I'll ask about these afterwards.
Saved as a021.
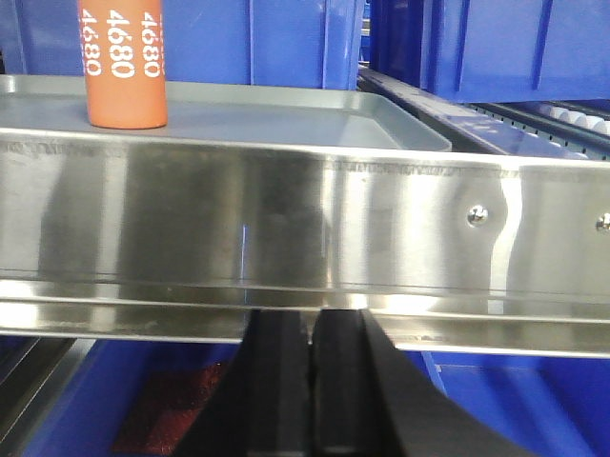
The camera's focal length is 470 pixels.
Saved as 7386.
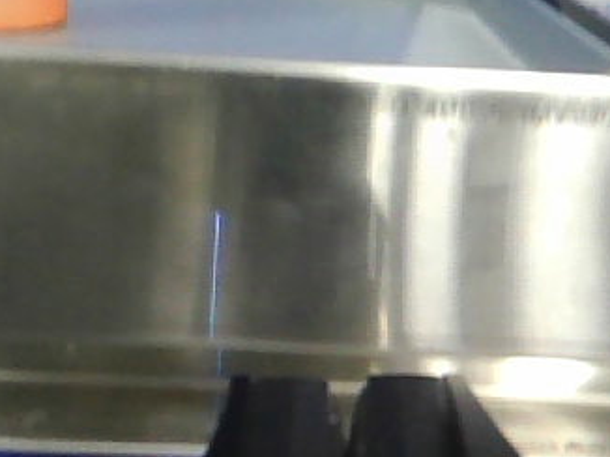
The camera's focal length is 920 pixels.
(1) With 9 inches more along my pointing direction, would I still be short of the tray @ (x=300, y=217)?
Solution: no
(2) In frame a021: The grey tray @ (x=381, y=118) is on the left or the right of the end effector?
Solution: right
